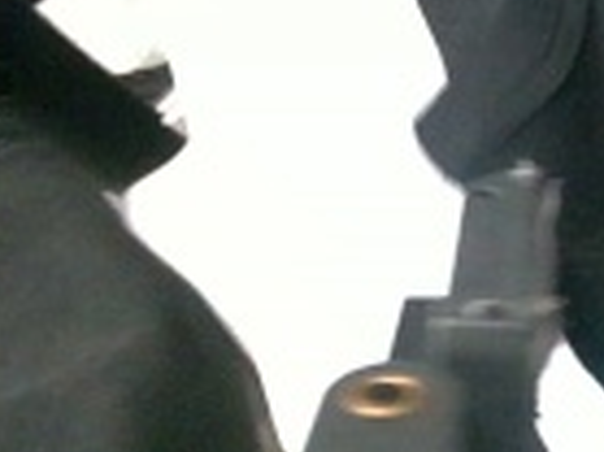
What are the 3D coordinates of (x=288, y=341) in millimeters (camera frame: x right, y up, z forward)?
(-2, -24, 207)

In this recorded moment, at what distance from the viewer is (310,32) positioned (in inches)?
9.23

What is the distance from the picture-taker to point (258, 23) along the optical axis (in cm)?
25.1

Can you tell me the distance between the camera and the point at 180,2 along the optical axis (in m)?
0.283

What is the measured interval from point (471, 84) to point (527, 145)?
0.056ft

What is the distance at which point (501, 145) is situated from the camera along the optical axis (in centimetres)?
17.3

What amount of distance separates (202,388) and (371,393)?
234 mm

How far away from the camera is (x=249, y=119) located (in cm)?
24.2

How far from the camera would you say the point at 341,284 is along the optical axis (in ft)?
0.658

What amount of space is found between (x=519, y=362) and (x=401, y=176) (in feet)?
0.412

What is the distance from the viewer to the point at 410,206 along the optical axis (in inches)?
7.60

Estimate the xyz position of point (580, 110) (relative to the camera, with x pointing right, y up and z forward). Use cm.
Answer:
(4.9, 2.0, 16.2)

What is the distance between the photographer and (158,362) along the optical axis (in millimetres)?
306

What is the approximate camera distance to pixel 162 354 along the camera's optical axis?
0.308 meters

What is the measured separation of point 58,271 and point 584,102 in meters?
0.234

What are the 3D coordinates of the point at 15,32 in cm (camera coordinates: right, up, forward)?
(-14.1, 9.9, 51.8)

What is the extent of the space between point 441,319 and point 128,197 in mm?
325
